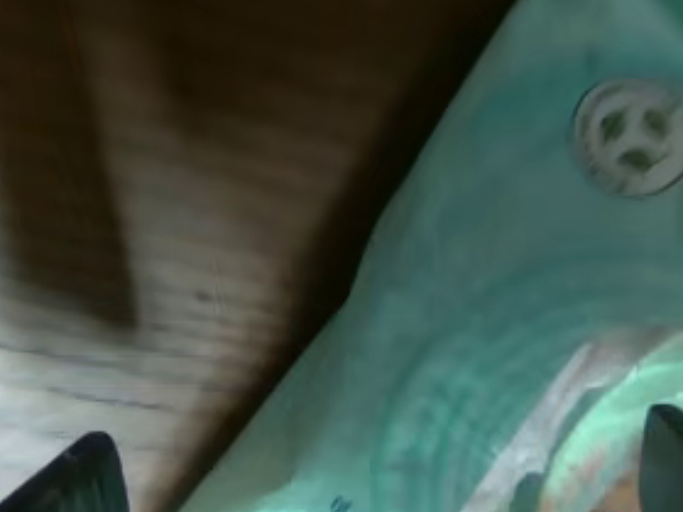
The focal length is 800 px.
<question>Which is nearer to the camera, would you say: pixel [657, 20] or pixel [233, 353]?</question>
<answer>The nearer one is pixel [657, 20].</answer>
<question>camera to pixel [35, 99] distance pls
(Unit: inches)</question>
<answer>The depth is 3.8 inches.</answer>
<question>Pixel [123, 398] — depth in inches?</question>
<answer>Its depth is about 4.6 inches.</answer>
